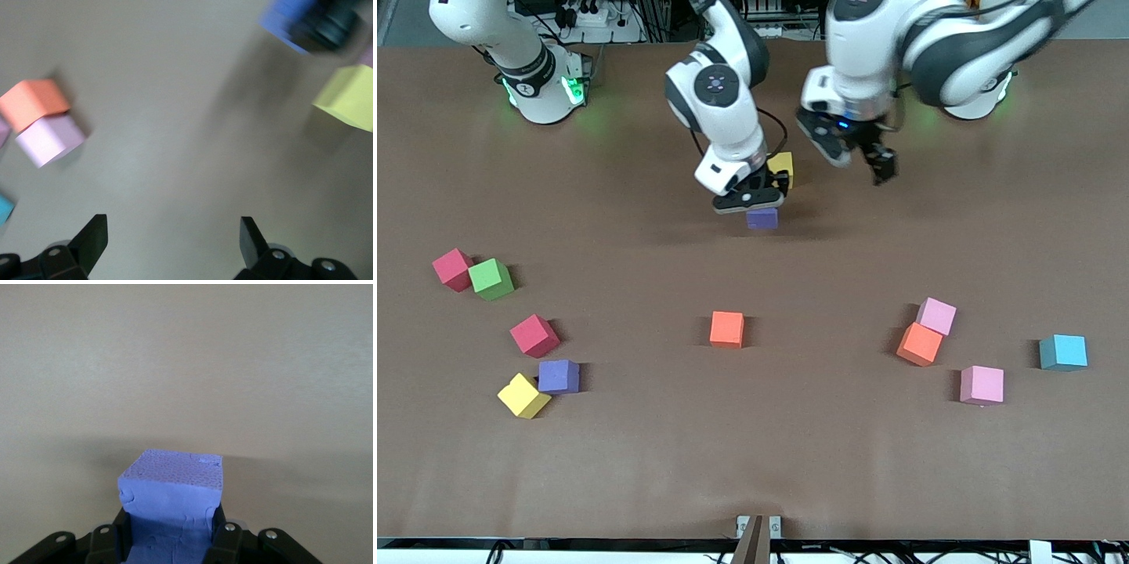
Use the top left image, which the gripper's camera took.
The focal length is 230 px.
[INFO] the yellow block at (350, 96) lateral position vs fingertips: 20.8 cm to the right
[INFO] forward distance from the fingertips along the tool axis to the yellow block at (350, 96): 11.9 cm
